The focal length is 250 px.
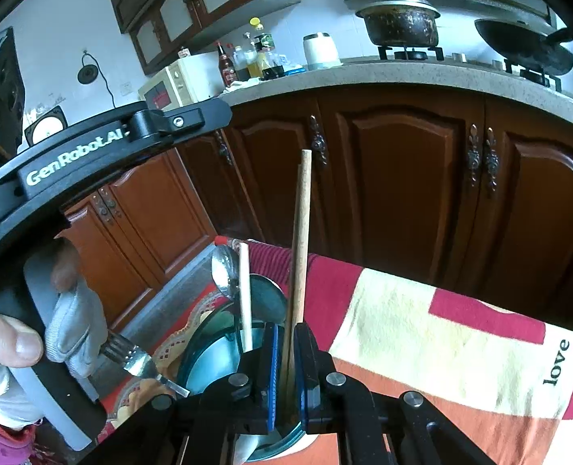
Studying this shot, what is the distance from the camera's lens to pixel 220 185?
3.439ft

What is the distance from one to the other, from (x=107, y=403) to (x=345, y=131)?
76.1 cm

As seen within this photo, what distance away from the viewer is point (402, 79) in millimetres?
397

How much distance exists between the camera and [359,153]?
0.597 metres

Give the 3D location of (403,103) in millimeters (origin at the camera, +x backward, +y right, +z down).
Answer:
(-444, 250, -288)

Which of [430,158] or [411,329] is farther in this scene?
[430,158]

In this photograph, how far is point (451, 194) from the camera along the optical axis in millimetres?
494

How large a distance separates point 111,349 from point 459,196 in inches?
26.14

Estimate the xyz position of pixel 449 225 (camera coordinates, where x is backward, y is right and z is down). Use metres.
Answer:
(-0.542, 0.417, -0.033)

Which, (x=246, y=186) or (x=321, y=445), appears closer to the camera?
(x=321, y=445)

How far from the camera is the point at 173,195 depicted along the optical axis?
1.115m

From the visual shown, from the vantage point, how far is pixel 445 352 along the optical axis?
0.203 metres

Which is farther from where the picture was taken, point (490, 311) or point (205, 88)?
point (205, 88)

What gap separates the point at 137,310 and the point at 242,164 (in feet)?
2.882

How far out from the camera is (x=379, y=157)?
22.34 inches

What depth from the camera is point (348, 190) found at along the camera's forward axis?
69.1 cm

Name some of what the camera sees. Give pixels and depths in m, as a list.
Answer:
- brown chopstick (299, 264): 0.143 m
- spoon (224, 272): 0.168 m
- pale chopstick (245, 299): 0.147 m
- teal-rimmed cup (213, 344): 0.190 m

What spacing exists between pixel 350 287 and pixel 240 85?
0.843 m
